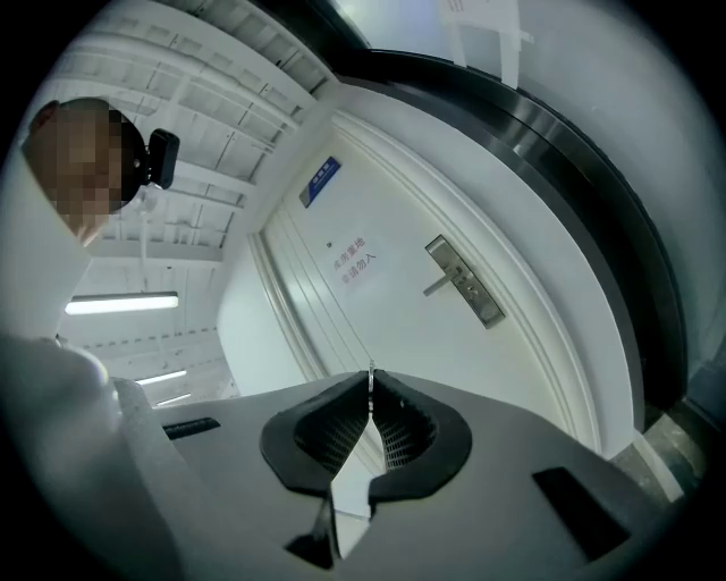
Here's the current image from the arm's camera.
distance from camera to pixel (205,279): 1.660 meters.
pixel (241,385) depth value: 1.334 meters.
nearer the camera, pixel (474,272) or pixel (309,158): Pixel (474,272).
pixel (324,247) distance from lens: 0.783 meters.
